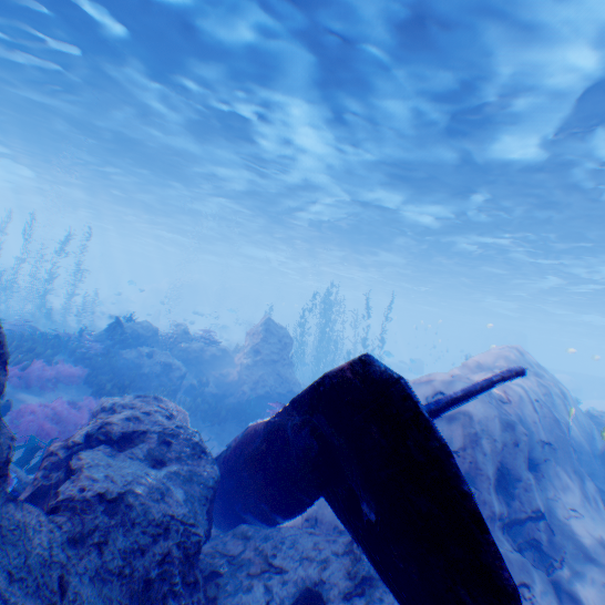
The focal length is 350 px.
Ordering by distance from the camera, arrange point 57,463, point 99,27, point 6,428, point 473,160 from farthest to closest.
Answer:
point 473,160
point 99,27
point 57,463
point 6,428

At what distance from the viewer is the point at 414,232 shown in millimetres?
24511

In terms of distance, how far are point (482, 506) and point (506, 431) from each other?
166cm

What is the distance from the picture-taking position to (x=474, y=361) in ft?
41.3

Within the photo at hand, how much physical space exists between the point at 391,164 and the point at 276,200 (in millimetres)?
9705

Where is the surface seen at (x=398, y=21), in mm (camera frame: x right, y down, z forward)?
(2490, -7314, 9063)

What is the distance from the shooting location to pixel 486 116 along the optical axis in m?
11.9

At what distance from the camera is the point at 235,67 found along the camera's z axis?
39.2 feet

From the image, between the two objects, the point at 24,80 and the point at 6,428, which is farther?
the point at 24,80

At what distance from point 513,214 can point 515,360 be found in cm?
962

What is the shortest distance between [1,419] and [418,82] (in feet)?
42.1

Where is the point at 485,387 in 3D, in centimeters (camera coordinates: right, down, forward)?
(183, 84, 359)

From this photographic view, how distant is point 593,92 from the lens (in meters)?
10.0

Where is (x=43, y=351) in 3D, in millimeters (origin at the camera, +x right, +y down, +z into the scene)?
(-8985, 1688, 12272)

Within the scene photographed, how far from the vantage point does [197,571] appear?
4.01m

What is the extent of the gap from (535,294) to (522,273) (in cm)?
793

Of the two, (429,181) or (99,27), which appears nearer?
(99,27)

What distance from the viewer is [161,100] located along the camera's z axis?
1487 cm

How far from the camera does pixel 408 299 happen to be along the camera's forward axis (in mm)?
55380

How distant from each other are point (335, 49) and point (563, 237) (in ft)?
57.5

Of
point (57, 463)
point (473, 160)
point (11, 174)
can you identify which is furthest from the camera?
point (11, 174)

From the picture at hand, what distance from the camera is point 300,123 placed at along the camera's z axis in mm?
14468

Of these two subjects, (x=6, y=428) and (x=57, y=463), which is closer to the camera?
(x=6, y=428)
